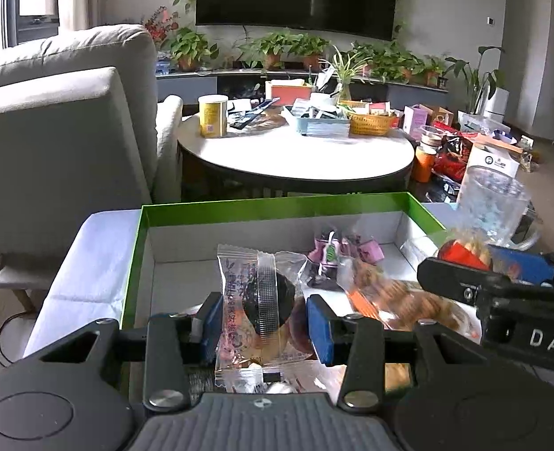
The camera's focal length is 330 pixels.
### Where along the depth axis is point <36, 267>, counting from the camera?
28.5 in

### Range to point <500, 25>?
94.4 in

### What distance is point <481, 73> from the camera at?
100.7 in

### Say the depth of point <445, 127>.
41.6 in

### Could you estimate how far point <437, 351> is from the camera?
3.0 in

